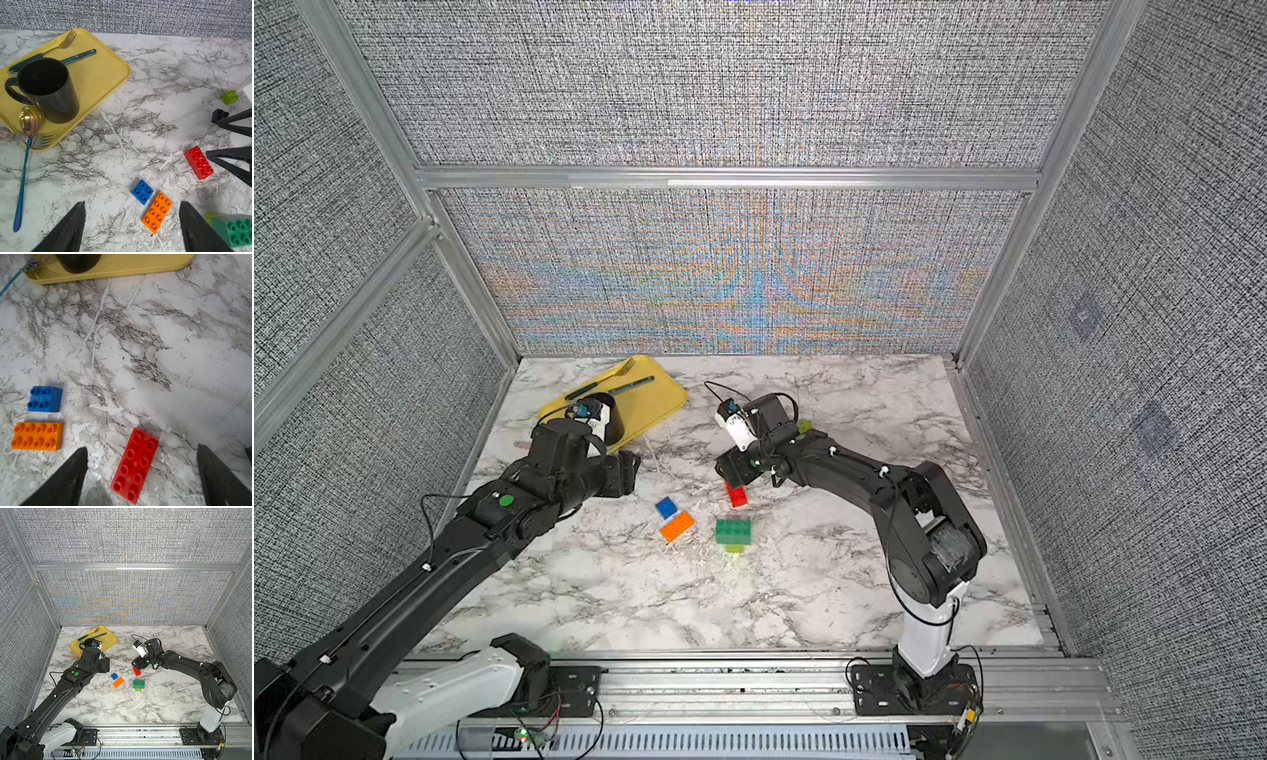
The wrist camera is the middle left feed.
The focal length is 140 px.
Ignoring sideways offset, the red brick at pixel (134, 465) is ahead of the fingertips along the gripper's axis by 3 cm.
